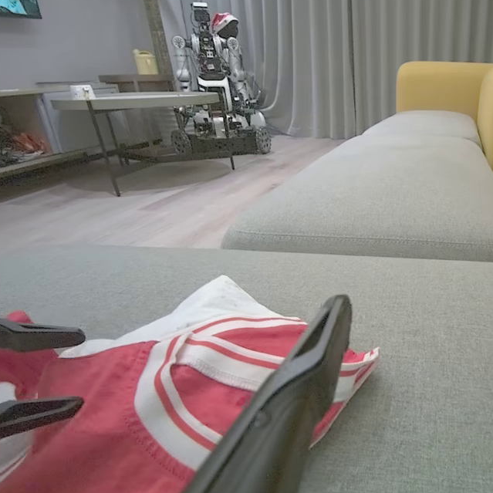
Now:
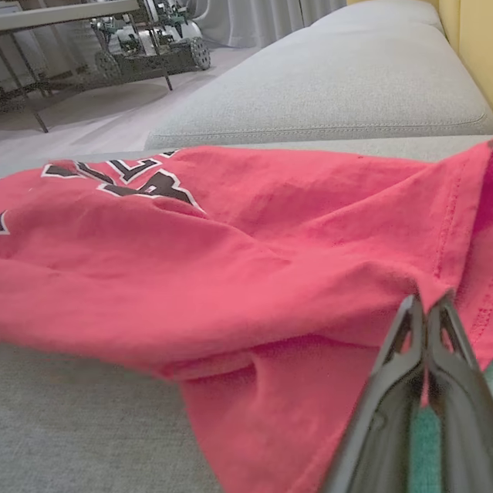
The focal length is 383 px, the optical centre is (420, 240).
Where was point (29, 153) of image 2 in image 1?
[100, 214]
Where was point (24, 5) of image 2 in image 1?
[121, 88]
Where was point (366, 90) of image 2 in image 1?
[417, 207]
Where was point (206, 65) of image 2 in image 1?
[266, 150]
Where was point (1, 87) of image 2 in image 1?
[86, 152]
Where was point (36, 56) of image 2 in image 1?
[122, 129]
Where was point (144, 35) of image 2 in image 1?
[218, 120]
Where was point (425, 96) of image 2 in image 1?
[467, 217]
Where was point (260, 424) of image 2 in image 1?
out of view
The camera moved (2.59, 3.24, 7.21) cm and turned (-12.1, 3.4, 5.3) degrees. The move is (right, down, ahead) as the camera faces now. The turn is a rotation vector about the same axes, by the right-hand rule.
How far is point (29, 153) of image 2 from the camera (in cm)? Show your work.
Match in image 1: (100, 214)
Lens distortion: too large to triangulate
Depth ≈ 143.0 cm
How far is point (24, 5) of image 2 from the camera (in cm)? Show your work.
Match in image 1: (121, 88)
Lens distortion: too large to triangulate
Depth ≈ 198.5 cm
